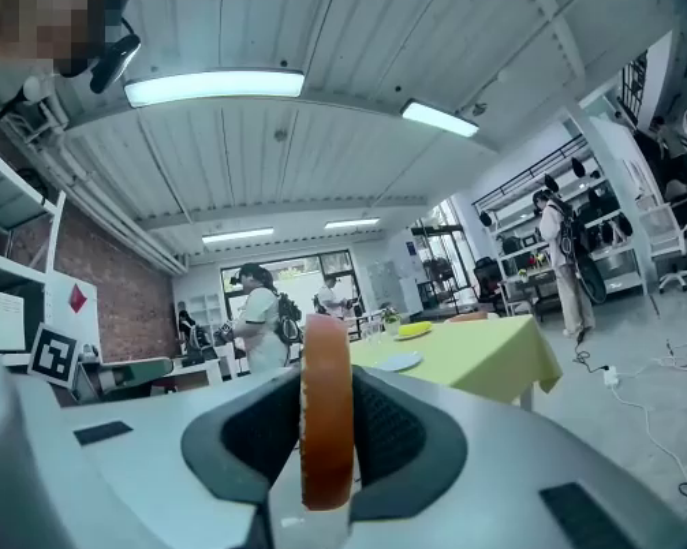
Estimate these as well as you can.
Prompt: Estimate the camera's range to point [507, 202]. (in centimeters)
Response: Depth: 288.0 centimeters.

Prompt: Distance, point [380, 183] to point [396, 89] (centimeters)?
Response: Just about 184.4 centimeters.

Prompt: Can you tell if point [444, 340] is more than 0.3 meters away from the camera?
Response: Yes.

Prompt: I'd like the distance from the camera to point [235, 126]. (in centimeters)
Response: Point [235, 126] sits about 161.4 centimeters away.

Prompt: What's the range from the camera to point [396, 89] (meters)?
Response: About 1.663 meters from the camera.

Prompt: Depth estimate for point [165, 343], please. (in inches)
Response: Somewhere near 116.9 inches.

